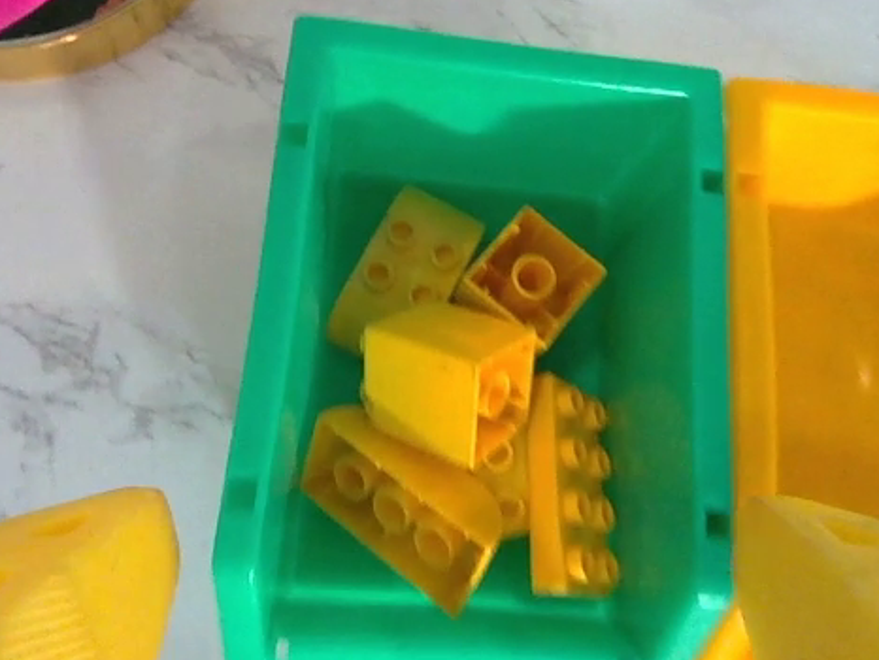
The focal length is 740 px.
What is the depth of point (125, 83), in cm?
26.9
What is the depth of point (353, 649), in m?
0.19
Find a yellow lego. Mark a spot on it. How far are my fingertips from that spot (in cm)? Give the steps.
Where the fingertips would meet: pixel (455, 530), depth ≈ 9.5 cm
Yellow lego: pixel (415, 510), depth ≈ 21.2 cm
Forward = object depth − fingertip depth = 21.2 − 9.5 = 11.7 cm
Right of the fingertips ≈ -1.0 cm
Down from the fingertips ≈ 3.0 cm
Straight-line distance = √(forward² + right² + down²) = √(11.7² + (-1.0)² + 3.0²) = 12.1 cm
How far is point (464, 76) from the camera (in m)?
0.20
